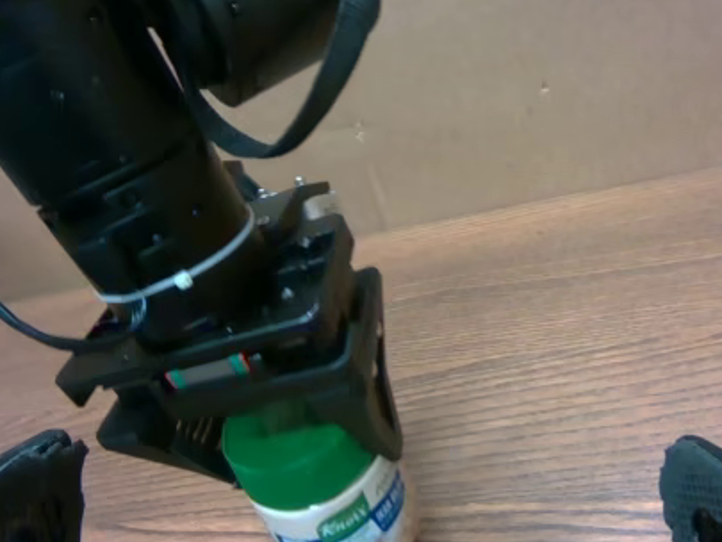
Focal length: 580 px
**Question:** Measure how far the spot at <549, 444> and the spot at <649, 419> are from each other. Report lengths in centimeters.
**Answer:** 5.7

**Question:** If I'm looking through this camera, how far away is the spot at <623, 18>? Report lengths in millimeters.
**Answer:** 504

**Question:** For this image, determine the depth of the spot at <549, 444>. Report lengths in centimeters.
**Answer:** 32.3

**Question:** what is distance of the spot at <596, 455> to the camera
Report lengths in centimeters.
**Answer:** 30.7

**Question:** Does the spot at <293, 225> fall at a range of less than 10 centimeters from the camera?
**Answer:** No.

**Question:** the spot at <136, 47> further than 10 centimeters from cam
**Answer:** Yes.

